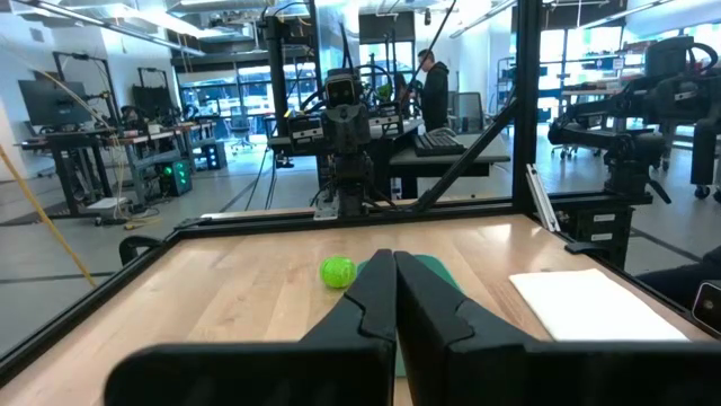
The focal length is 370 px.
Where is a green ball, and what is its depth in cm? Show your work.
Position in the image: (336, 266)
Edges: (338, 256), (338, 288)
Span in the image = 288 − 256 = 32 px
Actual span ≈ 4.3 cm
Distance = focal length × actual span / span in the image = 370 × 4.3 / 32 = 49.7 cm
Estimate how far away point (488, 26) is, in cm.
468.5
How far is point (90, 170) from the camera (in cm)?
373.3
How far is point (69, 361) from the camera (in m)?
0.40
